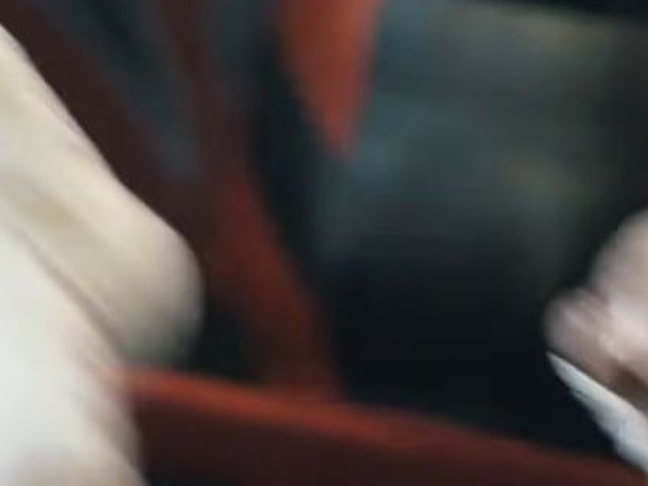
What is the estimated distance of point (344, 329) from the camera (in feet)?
7.92

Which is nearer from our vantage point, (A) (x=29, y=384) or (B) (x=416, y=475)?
(A) (x=29, y=384)

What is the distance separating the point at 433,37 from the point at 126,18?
1198 mm

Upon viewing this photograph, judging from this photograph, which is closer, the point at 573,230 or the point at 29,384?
the point at 29,384

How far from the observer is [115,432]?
0.69 m

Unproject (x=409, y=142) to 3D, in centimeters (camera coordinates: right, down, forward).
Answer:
(8, -9, 241)

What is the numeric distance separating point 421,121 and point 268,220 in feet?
1.22

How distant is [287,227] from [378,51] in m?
0.30

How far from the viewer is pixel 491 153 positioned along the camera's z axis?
2415mm

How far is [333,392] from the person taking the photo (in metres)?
2.52

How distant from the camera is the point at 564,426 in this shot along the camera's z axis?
2.36 meters

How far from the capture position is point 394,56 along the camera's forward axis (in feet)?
8.08

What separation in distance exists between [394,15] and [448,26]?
6 centimetres

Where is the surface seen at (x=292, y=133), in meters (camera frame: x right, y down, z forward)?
(-0.03, -0.12, 2.69)

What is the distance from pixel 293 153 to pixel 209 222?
3.00 ft

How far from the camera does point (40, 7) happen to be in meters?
3.56

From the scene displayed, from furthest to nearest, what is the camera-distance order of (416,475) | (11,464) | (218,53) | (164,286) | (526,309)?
1. (218,53)
2. (526,309)
3. (416,475)
4. (164,286)
5. (11,464)

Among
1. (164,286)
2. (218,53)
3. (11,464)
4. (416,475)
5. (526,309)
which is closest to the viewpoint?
(11,464)

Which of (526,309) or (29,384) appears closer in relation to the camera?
(29,384)

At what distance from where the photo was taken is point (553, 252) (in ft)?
7.87

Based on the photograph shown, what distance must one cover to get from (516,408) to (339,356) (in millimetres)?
197

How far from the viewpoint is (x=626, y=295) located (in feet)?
2.85

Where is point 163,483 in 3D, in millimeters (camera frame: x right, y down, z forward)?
(-197, 296, 3186)
